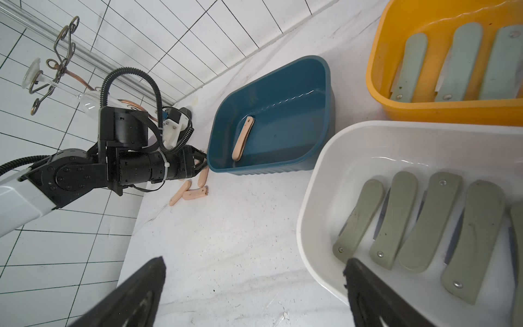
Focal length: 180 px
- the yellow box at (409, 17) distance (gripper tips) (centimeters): 32.5
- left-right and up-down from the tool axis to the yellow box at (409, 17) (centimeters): 19.4 right, 13.9 up
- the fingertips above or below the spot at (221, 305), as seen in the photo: above
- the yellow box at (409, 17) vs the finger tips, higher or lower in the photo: higher
